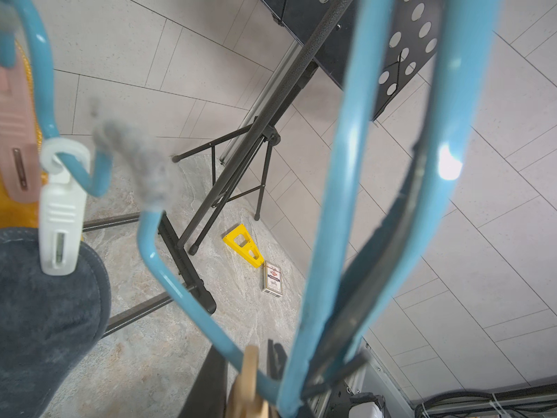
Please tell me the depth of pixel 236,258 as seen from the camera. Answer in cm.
62.8 centimeters or so.
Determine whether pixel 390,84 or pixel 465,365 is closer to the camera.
Pixel 390,84, I think.
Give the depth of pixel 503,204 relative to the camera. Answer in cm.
Looks like 59.7 centimeters.
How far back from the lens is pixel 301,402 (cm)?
I'd say 6.1 centimeters.
